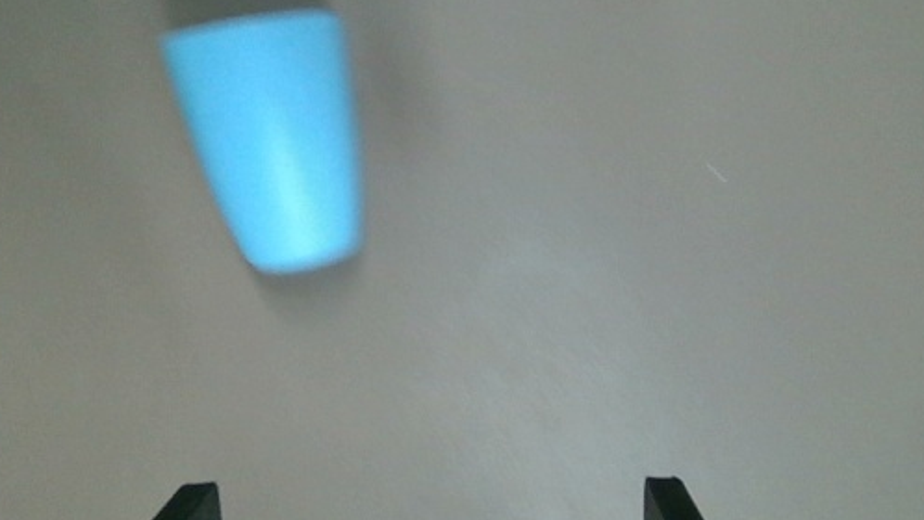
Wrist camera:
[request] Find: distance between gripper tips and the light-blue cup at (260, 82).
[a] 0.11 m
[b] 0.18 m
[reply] [b]
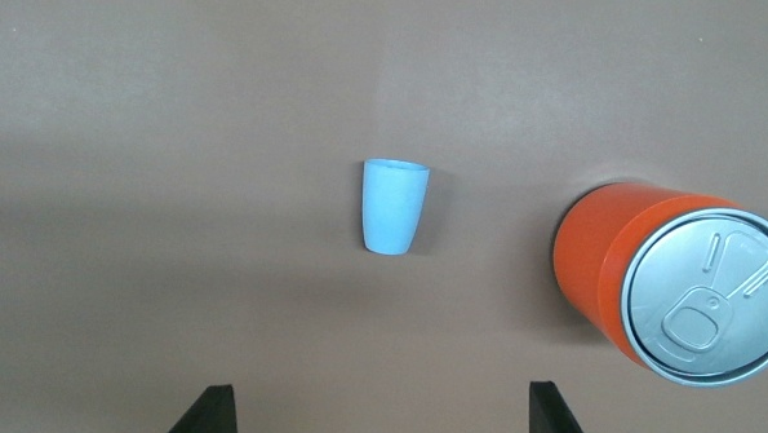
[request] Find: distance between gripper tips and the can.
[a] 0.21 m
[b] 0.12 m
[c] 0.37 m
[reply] [c]
